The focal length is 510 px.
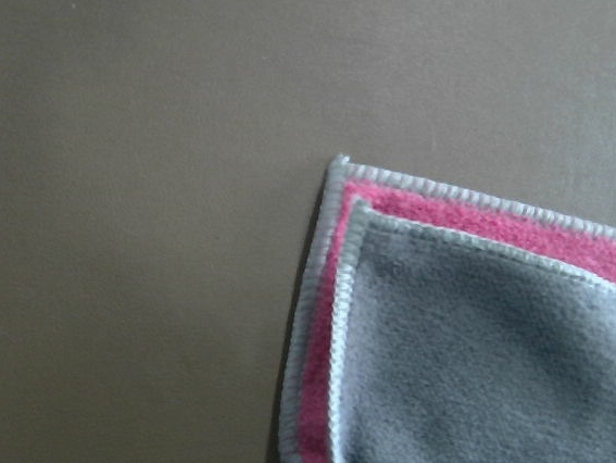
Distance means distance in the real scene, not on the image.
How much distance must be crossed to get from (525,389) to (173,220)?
0.130 m

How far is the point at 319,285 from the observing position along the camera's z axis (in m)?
0.161

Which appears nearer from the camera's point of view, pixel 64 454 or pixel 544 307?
pixel 64 454

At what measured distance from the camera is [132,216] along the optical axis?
0.499 ft

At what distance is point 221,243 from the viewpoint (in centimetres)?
15.7

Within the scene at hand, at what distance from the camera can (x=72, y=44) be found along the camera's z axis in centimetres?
15.4

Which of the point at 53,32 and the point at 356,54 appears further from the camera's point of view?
the point at 356,54

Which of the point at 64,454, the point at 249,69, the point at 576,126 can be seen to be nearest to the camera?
the point at 64,454

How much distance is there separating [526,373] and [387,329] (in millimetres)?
52

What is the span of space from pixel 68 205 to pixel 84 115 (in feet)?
0.091

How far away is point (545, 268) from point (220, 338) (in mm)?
113

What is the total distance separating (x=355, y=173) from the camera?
0.548 ft

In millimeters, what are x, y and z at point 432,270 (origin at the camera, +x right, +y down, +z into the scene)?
(42, 13, 169)

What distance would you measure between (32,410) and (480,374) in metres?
0.139

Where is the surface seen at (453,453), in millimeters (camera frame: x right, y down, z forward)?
(48, 73, 164)

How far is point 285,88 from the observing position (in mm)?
167

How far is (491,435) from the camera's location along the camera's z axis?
0.548ft

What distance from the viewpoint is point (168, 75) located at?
0.159m

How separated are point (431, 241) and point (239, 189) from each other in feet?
0.216

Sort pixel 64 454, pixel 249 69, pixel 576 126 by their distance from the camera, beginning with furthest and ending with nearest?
pixel 576 126 > pixel 249 69 > pixel 64 454

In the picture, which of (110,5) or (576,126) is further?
(576,126)

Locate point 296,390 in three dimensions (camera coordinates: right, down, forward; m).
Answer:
(-0.004, 0.050, 0.157)

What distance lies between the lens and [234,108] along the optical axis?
0.162m
